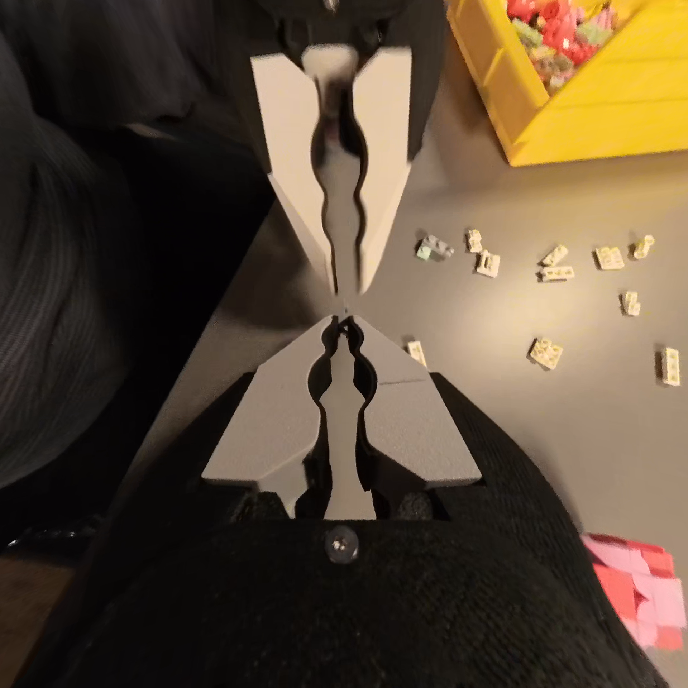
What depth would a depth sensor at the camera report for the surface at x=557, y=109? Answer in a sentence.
The depth is 18.5 cm.
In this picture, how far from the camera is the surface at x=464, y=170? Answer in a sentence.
The camera is 23.3 cm from the surface at x=464, y=170.
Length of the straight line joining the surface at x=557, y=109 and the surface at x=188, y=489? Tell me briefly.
Roughly 27.7 cm in a straight line.
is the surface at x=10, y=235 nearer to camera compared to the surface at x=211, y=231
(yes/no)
yes
